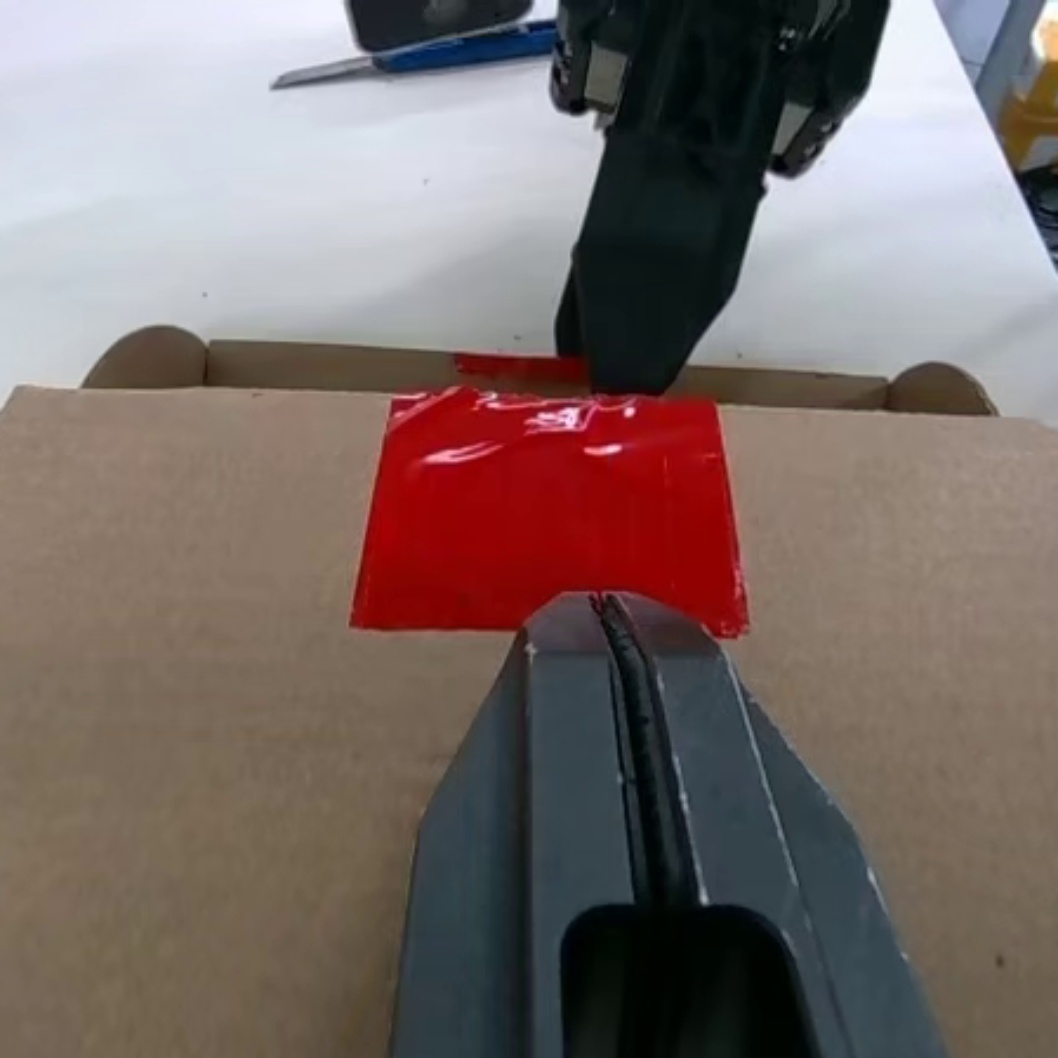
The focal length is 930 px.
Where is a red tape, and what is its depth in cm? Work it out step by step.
Position in the image: (514, 500)
Edges: (370, 508), (731, 515)
Size in the image = sqrt((731 - 370)**2 + (515 - 508)**2) = 361 px
Real size ~ 4.6 cm
Distance = focal length * real size / size in the image = 930 * 4.6 / 361 = 11.9 cm
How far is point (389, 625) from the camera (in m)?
0.109
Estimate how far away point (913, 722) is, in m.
0.102
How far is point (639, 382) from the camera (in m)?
0.175
